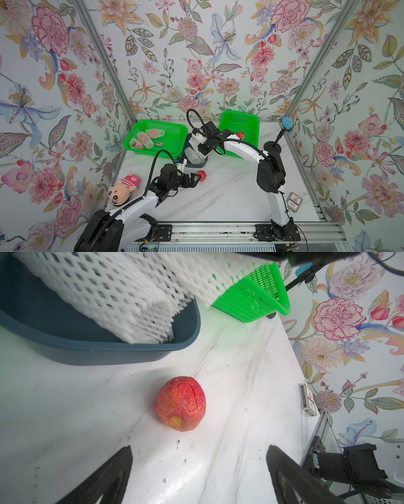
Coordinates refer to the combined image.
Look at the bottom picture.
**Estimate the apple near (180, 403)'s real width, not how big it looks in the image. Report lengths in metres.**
Best guess: 0.050 meters.

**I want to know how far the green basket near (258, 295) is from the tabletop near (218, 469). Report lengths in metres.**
That's roughly 0.277 meters.

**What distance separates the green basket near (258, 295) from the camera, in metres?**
I'd estimate 0.254 meters.

